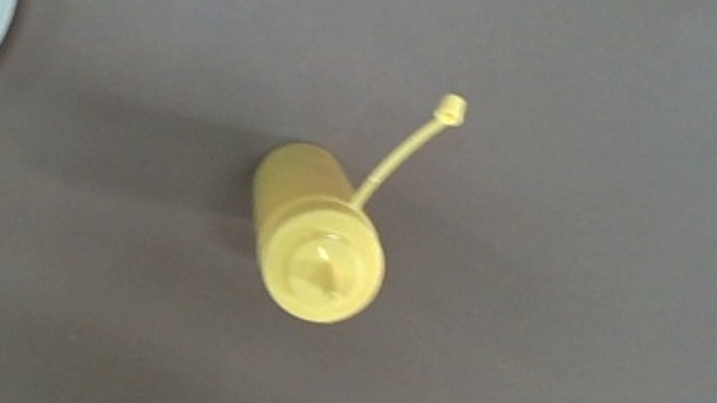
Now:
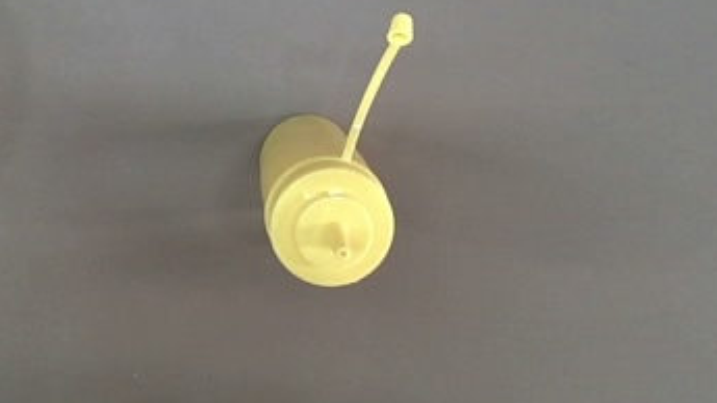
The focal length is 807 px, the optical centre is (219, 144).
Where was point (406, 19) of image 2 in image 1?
[459, 102]
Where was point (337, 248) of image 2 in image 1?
[325, 288]
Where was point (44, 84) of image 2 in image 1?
[76, 37]
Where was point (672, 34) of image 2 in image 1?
[664, 176]
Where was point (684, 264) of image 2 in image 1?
[605, 385]
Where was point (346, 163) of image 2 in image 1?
[353, 210]
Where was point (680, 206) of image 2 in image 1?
[619, 332]
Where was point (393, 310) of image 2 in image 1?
[333, 348]
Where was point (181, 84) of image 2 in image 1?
[207, 79]
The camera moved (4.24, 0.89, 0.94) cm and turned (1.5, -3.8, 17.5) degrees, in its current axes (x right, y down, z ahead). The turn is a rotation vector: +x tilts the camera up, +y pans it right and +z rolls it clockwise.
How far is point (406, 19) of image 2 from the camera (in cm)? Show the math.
Same point in image 1: (459, 102)
Lens distortion: small
Without the rotation = (459, 102) rotated by (-1.5, 3.8, -17.5) degrees = (496, 42)
Disparity in x = 496 − 406 = 90 px
Pixels from centre = 496 − 219 = 277 px
Depth = (focal length × move right − pixels from centre × move ahead) ÷ disparity = (807 × 4.24 − 277 × 0.94) ÷ 90 = (3421.68 − 260.38) ÷ 90 = 3161.3 ÷ 90 = 35.1 cm
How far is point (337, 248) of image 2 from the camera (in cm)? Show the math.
Same point in image 1: (325, 288)
Lens distortion: small
Without the rotation = (325, 288) rotated by (-1.5, 3.8, -17.5) degrees = (422, 264)
Disparity in x = 422 − 337 = 85 px
Pixels from centre = 422 − 219 = 203 px
Depth = (focal length × move right − pixels from centre × move ahead) ÷ disparity = (807 × 4.24 − 203 × 0.94) ÷ 85 = (3421.68 − 190.82) ÷ 85 = 3230.86 ÷ 85 = 38.0 cm
